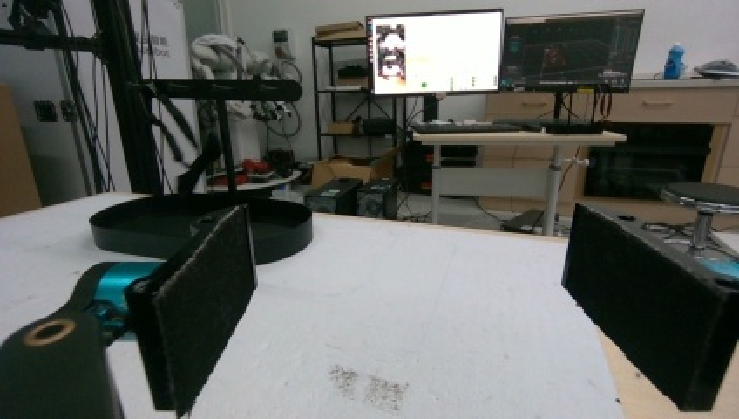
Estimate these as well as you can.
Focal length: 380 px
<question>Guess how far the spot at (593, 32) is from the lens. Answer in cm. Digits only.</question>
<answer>158.6</answer>
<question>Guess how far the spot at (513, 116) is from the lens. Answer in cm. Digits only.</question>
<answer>240.4</answer>
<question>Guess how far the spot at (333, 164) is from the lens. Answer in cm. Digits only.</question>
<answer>281.5</answer>
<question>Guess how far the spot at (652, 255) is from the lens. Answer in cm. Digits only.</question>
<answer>7.2</answer>
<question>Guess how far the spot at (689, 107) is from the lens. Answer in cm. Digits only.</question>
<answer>207.4</answer>
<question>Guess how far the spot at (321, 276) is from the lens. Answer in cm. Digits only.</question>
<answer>37.6</answer>
